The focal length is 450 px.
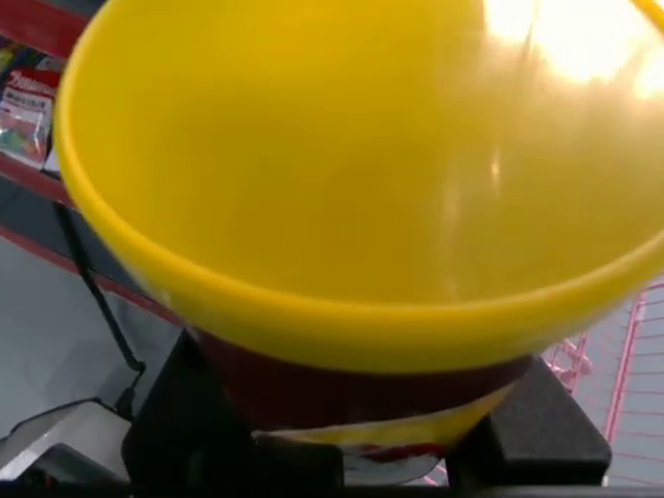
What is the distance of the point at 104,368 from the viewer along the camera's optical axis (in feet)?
3.480

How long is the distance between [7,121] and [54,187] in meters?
0.145

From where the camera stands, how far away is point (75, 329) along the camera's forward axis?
1087mm

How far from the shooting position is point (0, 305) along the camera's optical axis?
109.9 cm

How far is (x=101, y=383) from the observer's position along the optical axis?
41.31 inches

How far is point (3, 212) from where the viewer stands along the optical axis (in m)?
1.097

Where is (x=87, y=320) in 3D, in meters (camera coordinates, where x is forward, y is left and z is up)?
(1.098, 0.613, -0.179)

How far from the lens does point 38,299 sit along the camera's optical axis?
3.633 ft

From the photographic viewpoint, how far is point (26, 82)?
742 millimetres

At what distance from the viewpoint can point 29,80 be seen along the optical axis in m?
0.744

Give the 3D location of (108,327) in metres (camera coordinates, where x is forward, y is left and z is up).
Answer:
(1.095, 0.558, -0.195)

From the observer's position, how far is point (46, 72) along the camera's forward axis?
75.6 centimetres

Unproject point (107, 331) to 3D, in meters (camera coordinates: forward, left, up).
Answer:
(1.092, 0.560, -0.205)
